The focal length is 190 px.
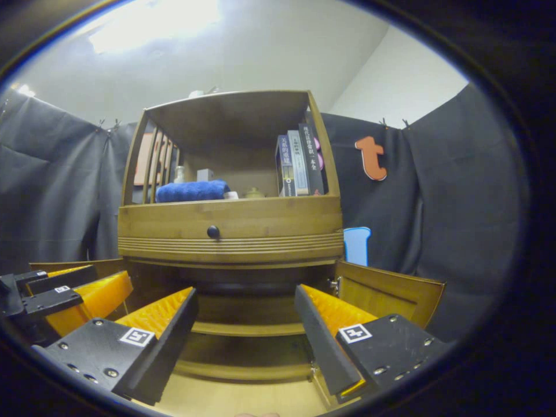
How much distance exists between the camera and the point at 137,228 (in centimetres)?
21.8

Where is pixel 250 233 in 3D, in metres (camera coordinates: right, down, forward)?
(-0.035, 0.037, 0.236)

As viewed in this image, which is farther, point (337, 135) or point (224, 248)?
point (337, 135)

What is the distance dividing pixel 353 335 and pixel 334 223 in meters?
0.190

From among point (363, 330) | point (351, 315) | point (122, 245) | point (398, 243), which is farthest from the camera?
point (398, 243)

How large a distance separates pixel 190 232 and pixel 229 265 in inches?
2.89

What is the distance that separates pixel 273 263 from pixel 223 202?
0.371ft

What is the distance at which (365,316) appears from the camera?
9.2cm

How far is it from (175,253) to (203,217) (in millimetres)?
71

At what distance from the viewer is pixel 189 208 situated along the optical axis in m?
0.232

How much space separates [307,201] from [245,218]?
0.086m

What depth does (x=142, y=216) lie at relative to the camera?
223mm

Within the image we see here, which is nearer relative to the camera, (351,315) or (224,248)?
(351,315)

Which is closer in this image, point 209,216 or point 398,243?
point 209,216

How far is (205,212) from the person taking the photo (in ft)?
0.768

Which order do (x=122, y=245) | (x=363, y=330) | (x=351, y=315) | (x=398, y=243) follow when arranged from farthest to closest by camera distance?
(x=398, y=243) → (x=122, y=245) → (x=351, y=315) → (x=363, y=330)

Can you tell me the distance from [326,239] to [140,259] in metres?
0.273

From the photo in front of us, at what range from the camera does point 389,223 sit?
0.845 metres

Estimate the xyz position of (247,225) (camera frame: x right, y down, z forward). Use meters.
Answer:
(-0.039, 0.025, 0.237)

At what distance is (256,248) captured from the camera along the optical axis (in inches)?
9.18

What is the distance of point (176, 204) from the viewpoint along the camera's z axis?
0.232m

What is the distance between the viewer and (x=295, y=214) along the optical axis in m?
0.245

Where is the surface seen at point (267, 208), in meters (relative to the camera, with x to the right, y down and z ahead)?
(-0.013, 0.000, 0.243)
